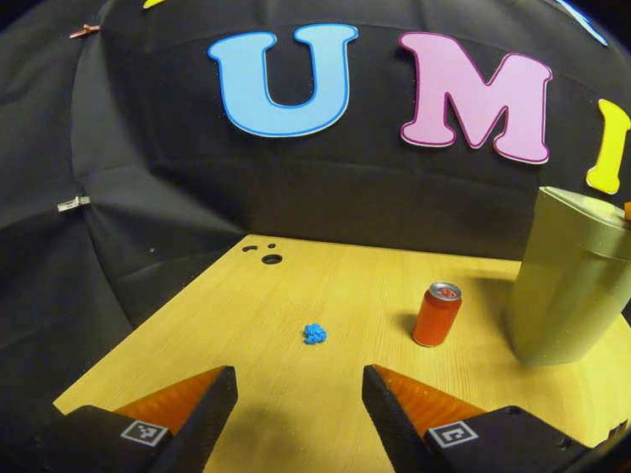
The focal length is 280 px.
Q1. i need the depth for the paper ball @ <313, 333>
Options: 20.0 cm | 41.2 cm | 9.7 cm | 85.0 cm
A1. 41.2 cm

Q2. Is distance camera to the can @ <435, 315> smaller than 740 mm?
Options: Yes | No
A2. Yes

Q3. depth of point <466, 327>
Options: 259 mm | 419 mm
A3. 419 mm

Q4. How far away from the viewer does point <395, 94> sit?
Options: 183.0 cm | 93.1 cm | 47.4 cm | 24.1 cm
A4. 47.4 cm

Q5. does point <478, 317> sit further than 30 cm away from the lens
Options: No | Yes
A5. Yes

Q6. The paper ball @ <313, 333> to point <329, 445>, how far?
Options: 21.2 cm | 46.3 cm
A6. 21.2 cm

